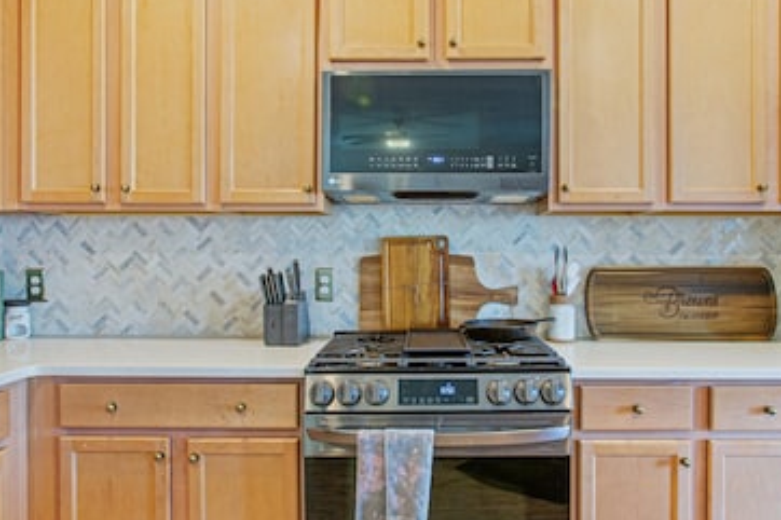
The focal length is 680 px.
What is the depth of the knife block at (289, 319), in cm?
248.0
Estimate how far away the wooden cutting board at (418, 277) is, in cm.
272.1
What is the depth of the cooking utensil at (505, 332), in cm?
252.0
